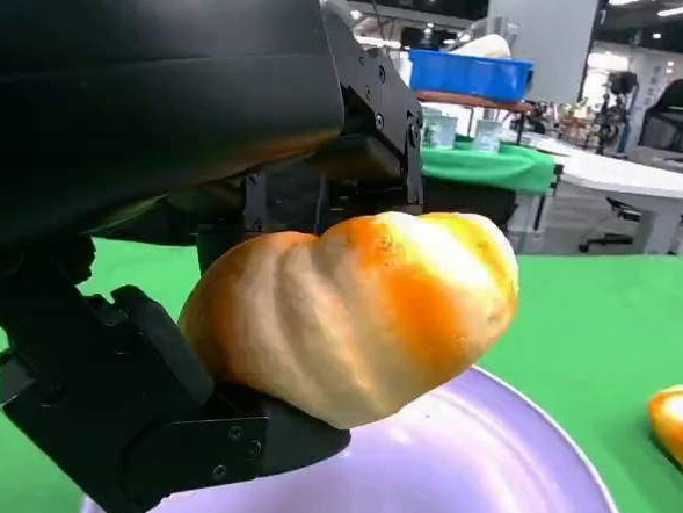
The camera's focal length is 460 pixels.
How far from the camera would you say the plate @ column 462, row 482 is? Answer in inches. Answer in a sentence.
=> The plate @ column 462, row 482 has a depth from the camera of 7.8 inches.
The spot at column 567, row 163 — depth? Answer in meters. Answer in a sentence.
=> The estimated depth of the spot at column 567, row 163 from the camera is 1.002 meters.
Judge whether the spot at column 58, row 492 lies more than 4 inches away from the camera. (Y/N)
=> Y
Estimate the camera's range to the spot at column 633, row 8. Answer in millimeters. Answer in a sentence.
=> The z-distance from the camera to the spot at column 633, row 8 is 4102 millimeters.
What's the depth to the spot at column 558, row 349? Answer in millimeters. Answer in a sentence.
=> The distance from the camera to the spot at column 558, row 349 is 330 millimeters.
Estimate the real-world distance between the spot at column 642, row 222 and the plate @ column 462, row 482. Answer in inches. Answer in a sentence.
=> The estimated distance from the plate @ column 462, row 482 to the spot at column 642, row 222 is 39.2 inches.
